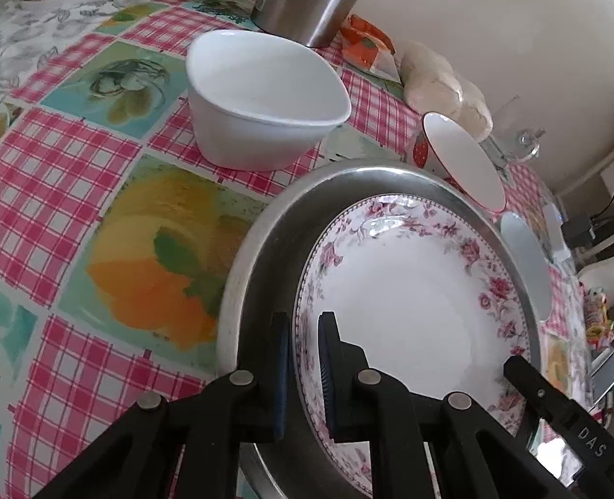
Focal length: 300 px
the point at (518, 317) further from lens than the point at (250, 333) yes
How far does the point at (133, 116) lie from the point of view of this shot? 7.0 in
How far do you reckon the point at (133, 116) is from the point at (518, 317)? 12.7 in
Work out how far the point at (246, 193) is from the camera's viewpoint. 7.6 in
